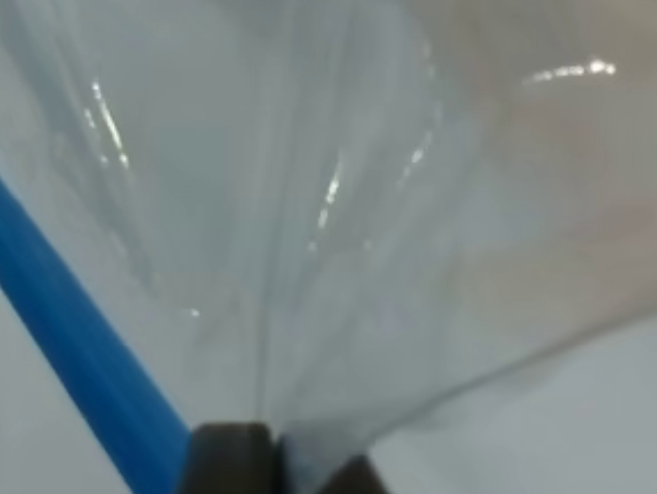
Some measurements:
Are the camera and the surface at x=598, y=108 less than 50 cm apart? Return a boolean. True
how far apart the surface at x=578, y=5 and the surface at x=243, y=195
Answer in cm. 9.1
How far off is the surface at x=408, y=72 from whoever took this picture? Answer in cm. 26.7
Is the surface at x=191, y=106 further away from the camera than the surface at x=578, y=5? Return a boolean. True
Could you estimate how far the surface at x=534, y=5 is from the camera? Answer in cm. 24.7
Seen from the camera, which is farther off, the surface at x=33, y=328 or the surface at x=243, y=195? surface at x=33, y=328
